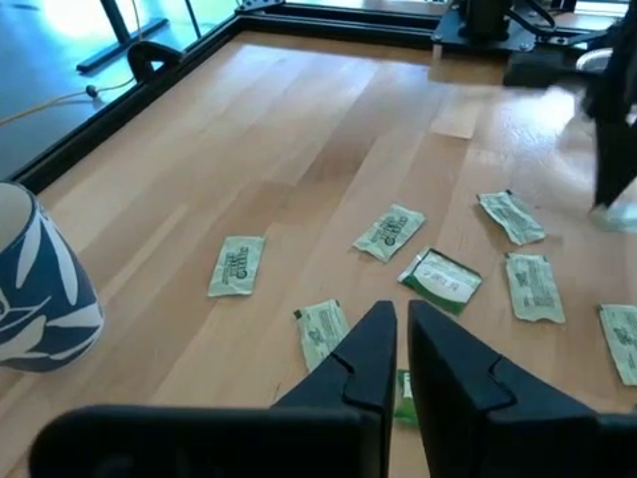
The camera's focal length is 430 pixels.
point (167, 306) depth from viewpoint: 326 mm
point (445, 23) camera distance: 584 mm
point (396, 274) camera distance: 326 mm
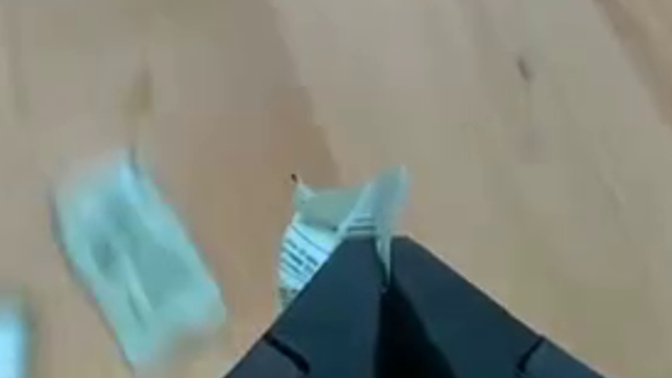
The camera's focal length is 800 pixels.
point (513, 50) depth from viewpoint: 247 mm
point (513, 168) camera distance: 234 mm
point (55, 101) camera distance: 265 mm
